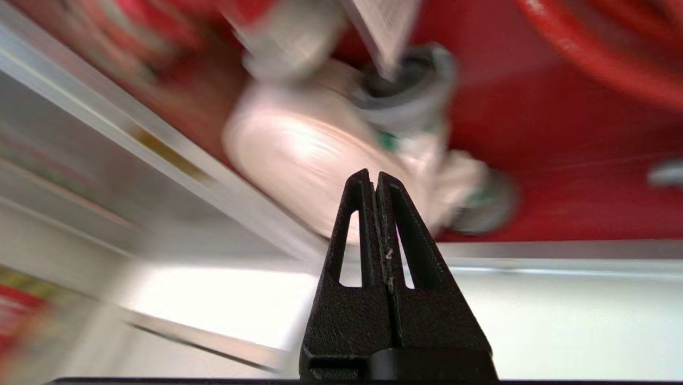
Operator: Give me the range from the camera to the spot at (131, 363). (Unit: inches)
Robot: The spot at (131, 363) sits about 35.5 inches away.
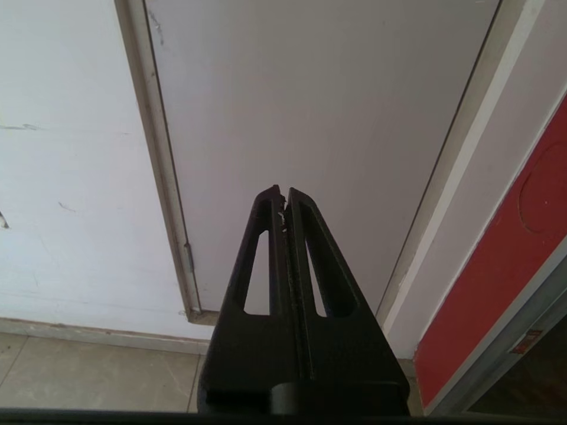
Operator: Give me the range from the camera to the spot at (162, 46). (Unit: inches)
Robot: The spot at (162, 46) sits about 23.5 inches away.
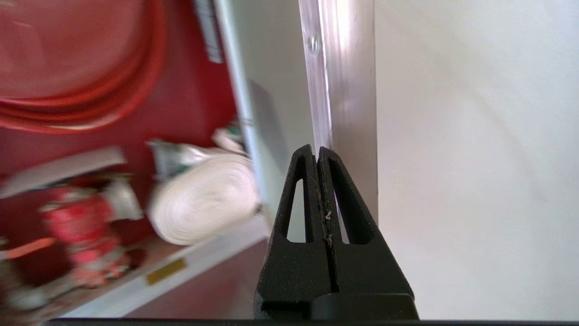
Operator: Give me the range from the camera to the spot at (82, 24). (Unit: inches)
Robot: The spot at (82, 24) sits about 18.7 inches away.
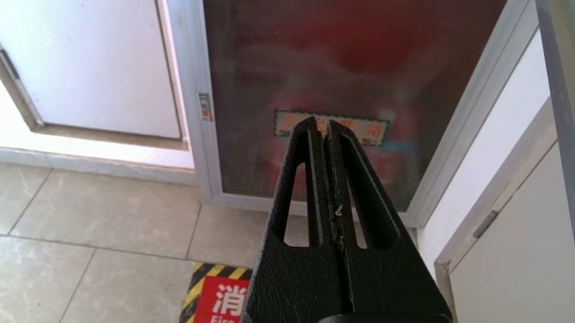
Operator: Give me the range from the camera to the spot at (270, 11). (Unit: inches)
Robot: The spot at (270, 11) sits about 29.2 inches away.
